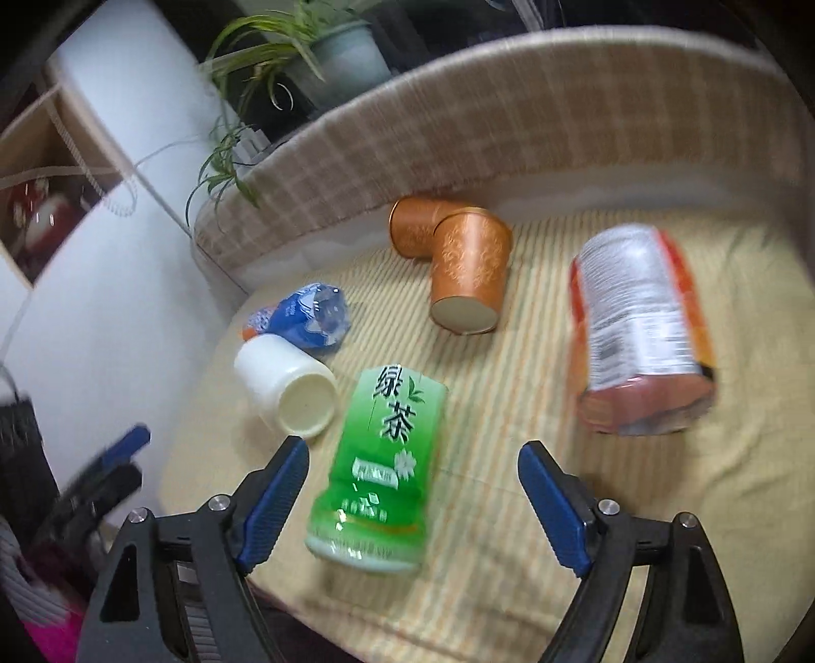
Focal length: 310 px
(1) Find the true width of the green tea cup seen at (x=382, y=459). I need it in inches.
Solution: ~2.1 inches.
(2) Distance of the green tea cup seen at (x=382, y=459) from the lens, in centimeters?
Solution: ~15.8 centimeters.
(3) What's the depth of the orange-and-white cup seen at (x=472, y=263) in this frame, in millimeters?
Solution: ~218 millimeters.
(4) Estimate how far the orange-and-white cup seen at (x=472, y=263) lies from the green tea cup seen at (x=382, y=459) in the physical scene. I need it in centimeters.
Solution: ~14.6 centimeters.
